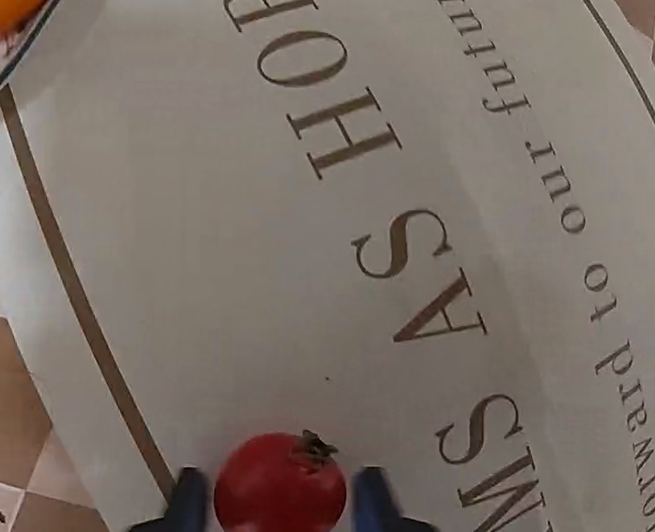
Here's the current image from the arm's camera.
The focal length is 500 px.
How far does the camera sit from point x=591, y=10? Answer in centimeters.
Roughly 17.4 centimeters from the viewpoint.
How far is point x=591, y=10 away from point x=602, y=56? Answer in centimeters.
It comes to 2.6 centimeters.
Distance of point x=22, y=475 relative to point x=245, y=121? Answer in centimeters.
About 12.0 centimeters.
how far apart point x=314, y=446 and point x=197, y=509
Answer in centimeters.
It comes to 3.1 centimeters.
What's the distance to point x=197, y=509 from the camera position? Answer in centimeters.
It's roughly 9.5 centimeters from the lens.
